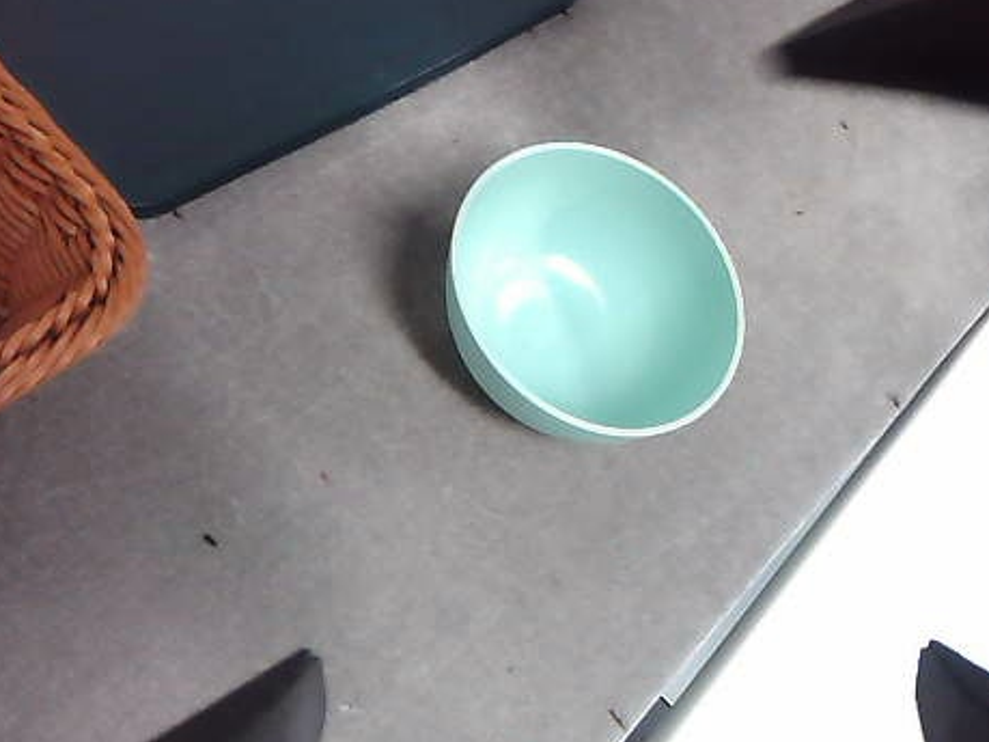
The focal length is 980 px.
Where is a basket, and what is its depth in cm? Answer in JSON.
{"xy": [16, 242], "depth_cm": 30.0}
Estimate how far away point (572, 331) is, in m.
0.418
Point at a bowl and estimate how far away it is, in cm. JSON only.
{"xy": [597, 292], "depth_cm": 42.6}
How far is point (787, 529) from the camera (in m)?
0.433
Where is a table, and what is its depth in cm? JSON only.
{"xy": [352, 544], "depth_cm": 34.8}
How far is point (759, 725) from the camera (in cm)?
39.4
